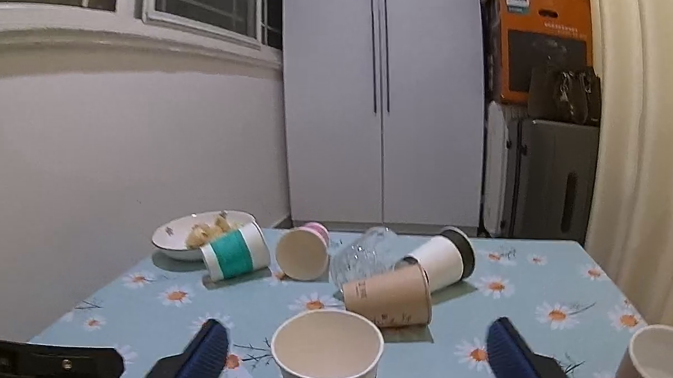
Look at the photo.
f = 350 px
Left/right direction to push the teal-banded cup @ x=241, y=252 to the brown paper cup @ x=394, y=298: right.
versus the teal-banded cup @ x=241, y=252, the orange-banded paper cup @ x=326, y=353 in camera depth: closer
Pushing the orange-banded paper cup @ x=326, y=353 to the pink cup @ x=301, y=252 moves it, in depth from the camera, farther
Considering only the image's vertical axis, the way the teal-banded cup @ x=241, y=252 lies from the orange-banded paper cup @ x=326, y=353 is up.
The way the orange-banded paper cup @ x=326, y=353 must go, vertically in the frame, to land at the pink cup @ x=301, y=252 is up.
